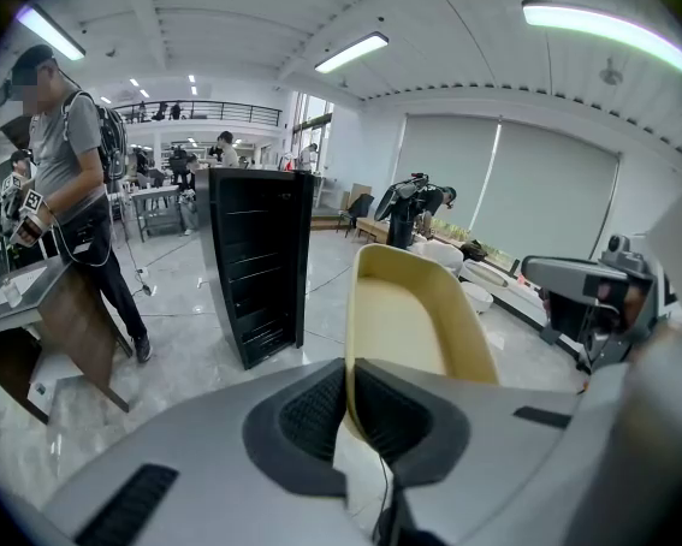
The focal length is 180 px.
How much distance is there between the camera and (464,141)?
86.65 inches

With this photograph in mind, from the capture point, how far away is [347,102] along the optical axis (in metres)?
3.106

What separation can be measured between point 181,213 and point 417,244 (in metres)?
4.079

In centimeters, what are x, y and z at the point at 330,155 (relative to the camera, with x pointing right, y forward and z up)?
(-27.8, 412.1, 297.3)

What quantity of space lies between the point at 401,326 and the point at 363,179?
13.579 feet

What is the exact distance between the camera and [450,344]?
154 mm

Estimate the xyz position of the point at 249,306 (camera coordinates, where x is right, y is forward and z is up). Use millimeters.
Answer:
(-588, 1090, -214)

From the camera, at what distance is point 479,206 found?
2.332 m

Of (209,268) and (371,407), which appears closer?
(371,407)

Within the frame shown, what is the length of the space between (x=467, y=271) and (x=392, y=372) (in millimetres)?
2673

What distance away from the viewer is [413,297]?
18.8 cm

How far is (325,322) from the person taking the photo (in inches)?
57.40

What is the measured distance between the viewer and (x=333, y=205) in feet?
14.375

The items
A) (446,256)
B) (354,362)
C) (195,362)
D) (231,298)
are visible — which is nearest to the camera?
(354,362)

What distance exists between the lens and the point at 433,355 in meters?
0.151

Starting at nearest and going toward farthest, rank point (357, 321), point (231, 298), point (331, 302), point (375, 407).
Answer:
point (375, 407), point (357, 321), point (231, 298), point (331, 302)

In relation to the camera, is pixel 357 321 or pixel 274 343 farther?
pixel 274 343

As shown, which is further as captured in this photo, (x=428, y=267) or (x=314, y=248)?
(x=314, y=248)

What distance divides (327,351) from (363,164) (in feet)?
12.602

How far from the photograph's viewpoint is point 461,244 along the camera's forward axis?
2.602 m

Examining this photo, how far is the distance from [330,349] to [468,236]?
9.143 ft

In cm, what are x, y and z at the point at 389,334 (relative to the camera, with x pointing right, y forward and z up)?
(4.3, 15.4, -5.5)

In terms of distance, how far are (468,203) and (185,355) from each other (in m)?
3.800
